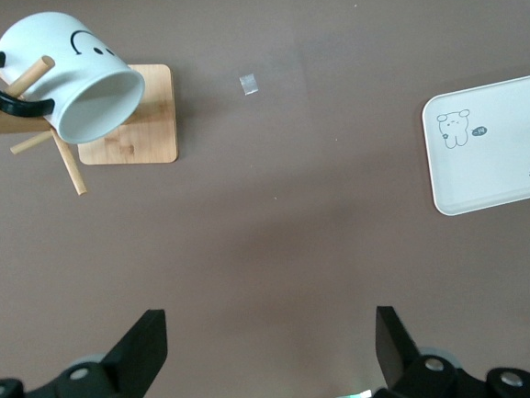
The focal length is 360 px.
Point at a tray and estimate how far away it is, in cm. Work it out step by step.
Position in the image: (506, 141)
Endpoints: (498, 83), (524, 199)
Apparent size = √((524 − 498)² + (199 − 83)²) = 119 px
Real size ≈ 22.0 cm
Depth = focal length × real size / apparent size = 360 × 22.0 / 119 = 66.6 cm
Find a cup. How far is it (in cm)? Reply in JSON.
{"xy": [102, 108], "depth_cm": 36.6}
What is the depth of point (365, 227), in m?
0.653
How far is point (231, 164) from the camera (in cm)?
61.7
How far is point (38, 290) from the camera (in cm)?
63.8
